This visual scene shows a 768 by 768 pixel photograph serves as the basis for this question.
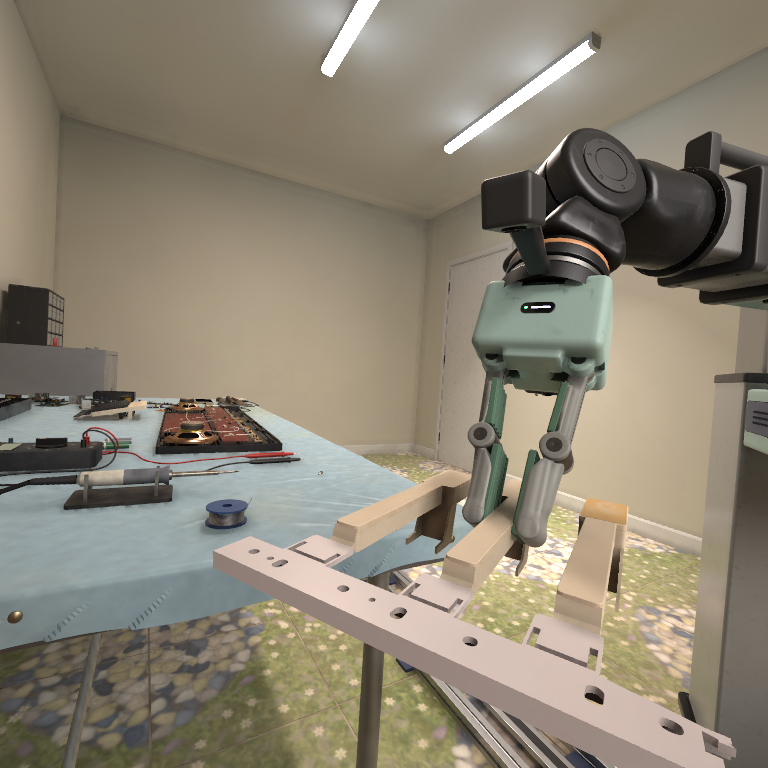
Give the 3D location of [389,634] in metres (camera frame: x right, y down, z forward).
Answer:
(0.002, 0.075, 0.123)

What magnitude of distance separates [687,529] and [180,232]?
13.430ft

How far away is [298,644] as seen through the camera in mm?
1292

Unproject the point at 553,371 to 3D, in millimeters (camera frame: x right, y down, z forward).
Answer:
(97, -7, 234)

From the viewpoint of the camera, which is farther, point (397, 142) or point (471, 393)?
point (471, 393)

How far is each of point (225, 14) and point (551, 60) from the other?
1697mm

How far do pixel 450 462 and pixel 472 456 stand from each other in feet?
1.10

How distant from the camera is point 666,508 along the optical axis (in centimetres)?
233.5

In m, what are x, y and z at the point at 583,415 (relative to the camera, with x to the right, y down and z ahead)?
(1.371, 0.216, 2.812)

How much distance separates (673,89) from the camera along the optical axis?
235.0 centimetres

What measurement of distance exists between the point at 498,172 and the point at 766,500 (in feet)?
11.20

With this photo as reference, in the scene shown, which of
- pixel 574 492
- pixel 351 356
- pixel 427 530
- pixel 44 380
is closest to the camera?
pixel 427 530

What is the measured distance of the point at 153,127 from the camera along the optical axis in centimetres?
307.0

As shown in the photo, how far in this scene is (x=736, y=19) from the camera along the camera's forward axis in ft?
6.19

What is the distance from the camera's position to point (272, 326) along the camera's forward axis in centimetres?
379.7

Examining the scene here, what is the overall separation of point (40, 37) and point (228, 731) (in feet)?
11.12

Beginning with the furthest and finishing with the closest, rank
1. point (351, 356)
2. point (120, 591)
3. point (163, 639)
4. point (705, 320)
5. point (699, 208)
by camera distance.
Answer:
point (351, 356) > point (705, 320) > point (163, 639) > point (120, 591) > point (699, 208)

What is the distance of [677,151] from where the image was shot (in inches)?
92.97

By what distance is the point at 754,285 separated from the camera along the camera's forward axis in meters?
0.36

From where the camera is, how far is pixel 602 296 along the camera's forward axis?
0.728 feet

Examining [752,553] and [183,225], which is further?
[183,225]

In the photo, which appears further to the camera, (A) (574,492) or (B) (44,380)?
(A) (574,492)

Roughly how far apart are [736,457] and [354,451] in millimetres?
3749
